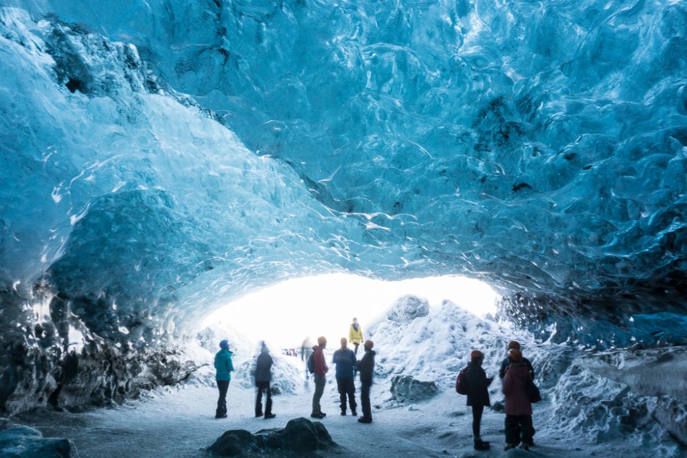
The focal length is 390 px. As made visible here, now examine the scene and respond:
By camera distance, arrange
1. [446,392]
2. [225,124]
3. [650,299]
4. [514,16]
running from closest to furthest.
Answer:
1. [514,16]
2. [225,124]
3. [650,299]
4. [446,392]

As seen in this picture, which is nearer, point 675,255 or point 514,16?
point 514,16

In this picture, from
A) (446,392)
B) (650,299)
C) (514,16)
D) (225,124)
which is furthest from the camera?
(446,392)

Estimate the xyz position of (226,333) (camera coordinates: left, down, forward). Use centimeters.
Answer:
(550, 492, 1836)

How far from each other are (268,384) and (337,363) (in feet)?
4.95

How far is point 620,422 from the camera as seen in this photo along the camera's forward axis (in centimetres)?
608

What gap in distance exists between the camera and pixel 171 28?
4812 mm

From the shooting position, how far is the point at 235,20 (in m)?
4.83

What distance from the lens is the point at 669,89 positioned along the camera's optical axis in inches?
189

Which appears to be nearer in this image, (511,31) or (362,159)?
(511,31)

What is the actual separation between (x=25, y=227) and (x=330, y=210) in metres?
5.24

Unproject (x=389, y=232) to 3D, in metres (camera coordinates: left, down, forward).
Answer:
(-1.03, 0.08, 8.75)

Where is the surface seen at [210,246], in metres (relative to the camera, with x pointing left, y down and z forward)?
(3.17, 0.41, 9.29)

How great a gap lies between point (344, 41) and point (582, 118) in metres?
3.40

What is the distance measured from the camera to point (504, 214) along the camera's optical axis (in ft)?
23.9

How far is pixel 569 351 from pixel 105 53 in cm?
1054

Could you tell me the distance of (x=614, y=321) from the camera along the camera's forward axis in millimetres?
8328

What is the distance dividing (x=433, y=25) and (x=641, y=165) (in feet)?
11.8

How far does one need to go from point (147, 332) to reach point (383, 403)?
700 centimetres

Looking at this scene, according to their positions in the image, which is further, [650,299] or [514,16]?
[650,299]

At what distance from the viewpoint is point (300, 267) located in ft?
39.5

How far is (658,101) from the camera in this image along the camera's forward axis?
194 inches

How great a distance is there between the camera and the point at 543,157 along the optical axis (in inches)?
235
